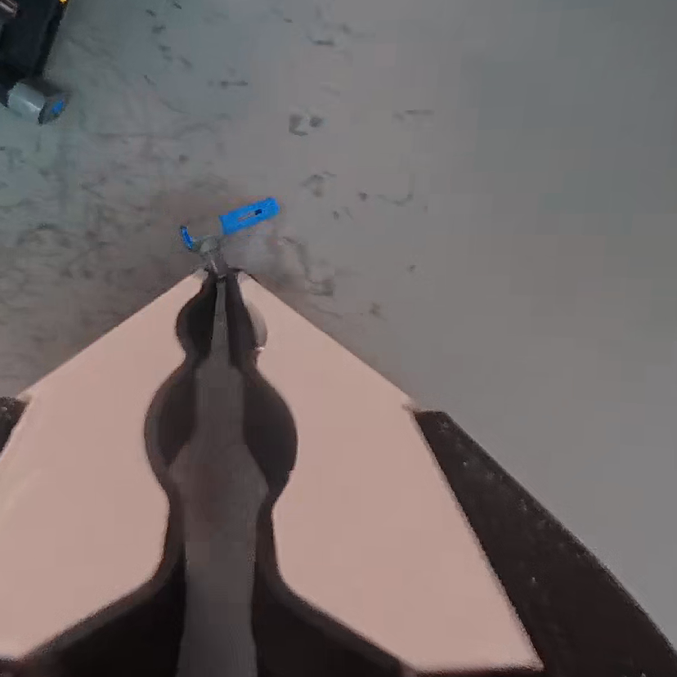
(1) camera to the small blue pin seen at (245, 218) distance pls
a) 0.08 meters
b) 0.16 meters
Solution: b
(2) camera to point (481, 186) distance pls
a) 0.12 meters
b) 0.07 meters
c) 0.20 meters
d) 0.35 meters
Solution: c
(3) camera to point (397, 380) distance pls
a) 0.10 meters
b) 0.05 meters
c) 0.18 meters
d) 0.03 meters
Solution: c
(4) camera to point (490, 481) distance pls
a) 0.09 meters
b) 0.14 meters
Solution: a
